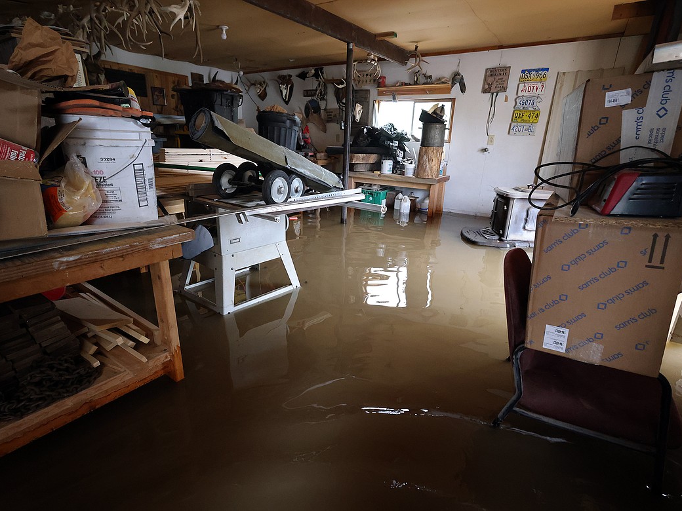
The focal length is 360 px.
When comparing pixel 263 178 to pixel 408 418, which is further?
pixel 263 178

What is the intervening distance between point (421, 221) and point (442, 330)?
3223 millimetres

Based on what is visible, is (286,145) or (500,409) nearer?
(500,409)

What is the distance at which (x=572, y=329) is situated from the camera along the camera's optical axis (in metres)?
1.21

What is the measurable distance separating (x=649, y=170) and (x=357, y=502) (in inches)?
56.0

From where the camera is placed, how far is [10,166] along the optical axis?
1.00 metres

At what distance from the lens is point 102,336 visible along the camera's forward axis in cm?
155

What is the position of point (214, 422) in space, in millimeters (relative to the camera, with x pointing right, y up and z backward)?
(-524, -694, -1480)

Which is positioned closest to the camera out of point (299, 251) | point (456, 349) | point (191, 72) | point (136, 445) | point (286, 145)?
point (136, 445)

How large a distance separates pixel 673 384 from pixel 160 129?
6337 millimetres

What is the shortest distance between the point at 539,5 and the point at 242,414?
4.37 m

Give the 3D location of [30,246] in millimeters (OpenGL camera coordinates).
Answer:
(-962, 27, -1099)

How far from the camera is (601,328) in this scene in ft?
3.84

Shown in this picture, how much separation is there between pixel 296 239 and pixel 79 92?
297 cm

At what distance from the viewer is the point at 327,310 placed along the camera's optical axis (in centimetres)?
248

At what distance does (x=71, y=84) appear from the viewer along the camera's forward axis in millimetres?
1306

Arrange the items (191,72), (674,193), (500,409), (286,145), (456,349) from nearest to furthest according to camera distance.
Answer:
(674,193), (500,409), (456,349), (286,145), (191,72)

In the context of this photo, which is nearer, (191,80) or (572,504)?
(572,504)

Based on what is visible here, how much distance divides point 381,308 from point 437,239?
6.93ft

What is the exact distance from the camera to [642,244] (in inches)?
41.7

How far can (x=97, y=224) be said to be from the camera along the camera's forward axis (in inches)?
51.1

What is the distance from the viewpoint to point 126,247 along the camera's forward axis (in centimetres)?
124

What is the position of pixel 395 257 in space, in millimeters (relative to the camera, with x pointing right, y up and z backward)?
(545, -16, -3628)
